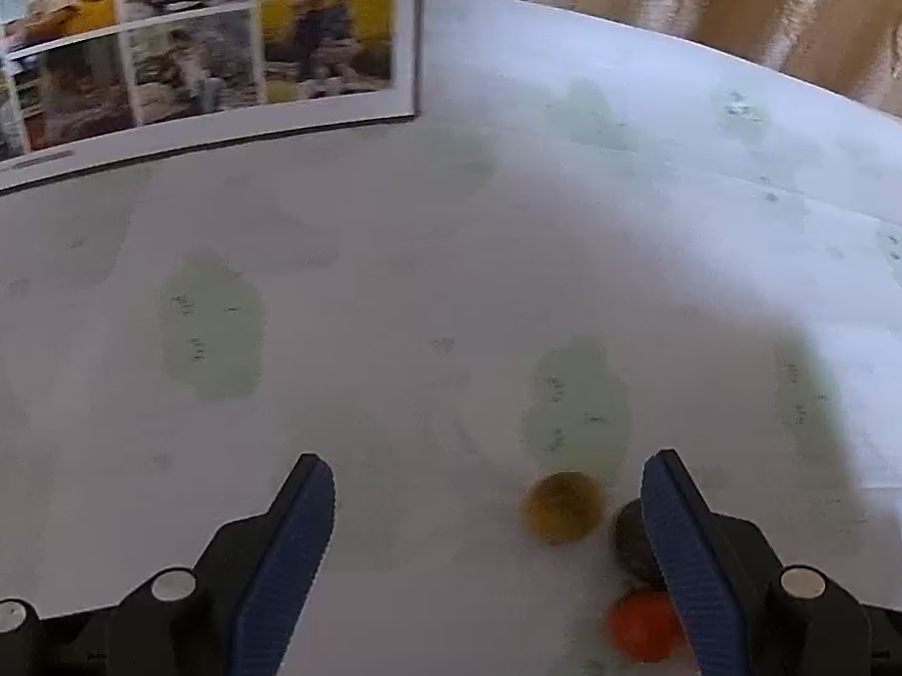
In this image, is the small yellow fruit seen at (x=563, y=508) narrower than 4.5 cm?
yes
